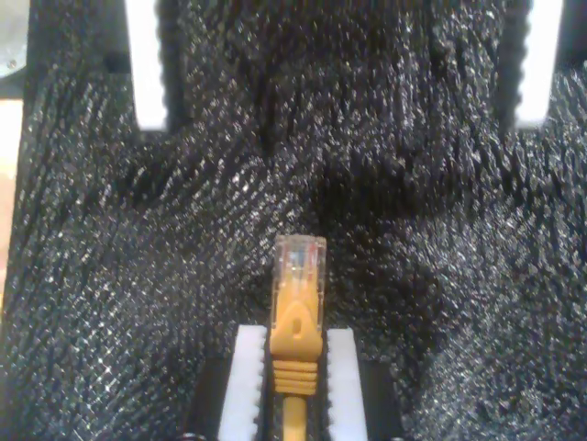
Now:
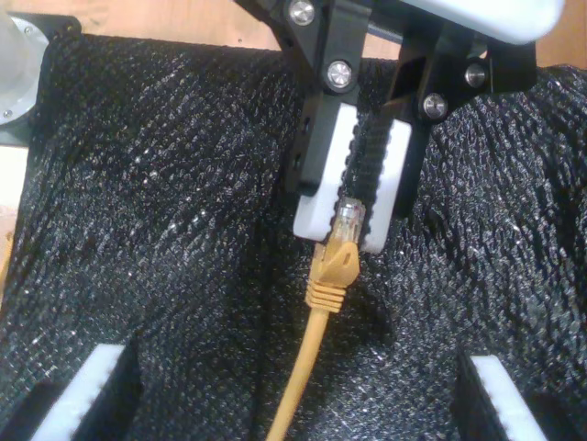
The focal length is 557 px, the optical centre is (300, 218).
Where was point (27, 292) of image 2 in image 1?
[30, 253]
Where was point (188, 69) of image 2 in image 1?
out of view
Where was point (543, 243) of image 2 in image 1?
out of view
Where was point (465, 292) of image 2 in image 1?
[530, 231]
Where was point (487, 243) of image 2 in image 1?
[558, 169]
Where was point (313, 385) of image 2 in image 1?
hidden
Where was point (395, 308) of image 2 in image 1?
[442, 254]
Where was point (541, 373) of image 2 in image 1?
out of view
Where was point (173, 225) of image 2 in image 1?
[179, 171]
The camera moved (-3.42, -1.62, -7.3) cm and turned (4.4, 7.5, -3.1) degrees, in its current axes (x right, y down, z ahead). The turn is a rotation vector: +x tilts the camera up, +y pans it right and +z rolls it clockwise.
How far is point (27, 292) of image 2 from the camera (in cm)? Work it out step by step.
Match in image 1: (30, 253)
Lens distortion: small
Without the rotation = (30, 253) rotated by (-4.4, -7.5, 3.1) degrees = (-72, 283)
Disparity in x = -72 - 27 = -99 px
Pixels from centre = -72 - 300 = -372 px
Depth = (focal length * move right - pixels from centre * move ahead) / disparity = (557 * (-3.42) - (-372) * (-7.3)) / (-99) = (-1904.94 - 2715.6) / (-99) = -4620.54 / (-99) = 46.7 cm
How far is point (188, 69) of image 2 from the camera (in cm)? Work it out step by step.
Match in image 1: out of view, so can't triangulate
Depth ≈ 49.9 cm
